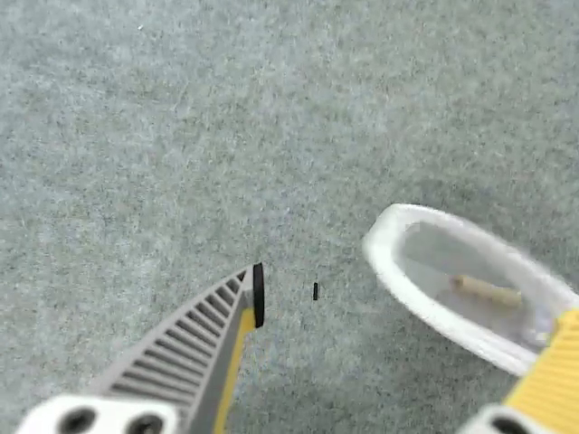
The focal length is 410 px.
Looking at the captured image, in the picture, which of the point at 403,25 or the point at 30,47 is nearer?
the point at 30,47

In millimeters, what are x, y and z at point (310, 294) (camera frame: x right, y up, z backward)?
(22, -58, -293)

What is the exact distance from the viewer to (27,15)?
0.29 meters

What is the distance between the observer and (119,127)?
29.1 centimetres

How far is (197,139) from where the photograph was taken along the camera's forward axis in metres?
0.30

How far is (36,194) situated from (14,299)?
0.227 feet

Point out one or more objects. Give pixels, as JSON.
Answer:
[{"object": "slim tan stick", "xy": [488, 290]}, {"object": "pouch", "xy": [452, 270]}]

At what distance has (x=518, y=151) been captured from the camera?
33.0cm

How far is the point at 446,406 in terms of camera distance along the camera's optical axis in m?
0.30

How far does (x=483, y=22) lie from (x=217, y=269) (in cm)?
29.6

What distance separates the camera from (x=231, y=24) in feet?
1.03

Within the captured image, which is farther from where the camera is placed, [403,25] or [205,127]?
[403,25]

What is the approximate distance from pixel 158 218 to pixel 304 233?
10.3cm

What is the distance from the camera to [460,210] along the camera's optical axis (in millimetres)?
317

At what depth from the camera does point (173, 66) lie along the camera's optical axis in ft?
0.99

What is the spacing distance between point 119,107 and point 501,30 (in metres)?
0.31

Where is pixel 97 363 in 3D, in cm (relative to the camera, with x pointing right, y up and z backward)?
(-11.6, -9.6, -26.4)
